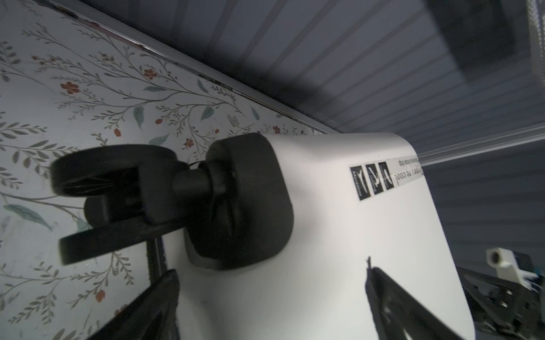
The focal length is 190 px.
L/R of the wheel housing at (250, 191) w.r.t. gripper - Left
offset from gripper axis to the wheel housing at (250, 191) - 11 millimeters to the left, 30 millimeters up
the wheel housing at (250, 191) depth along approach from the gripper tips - 28 millimeters
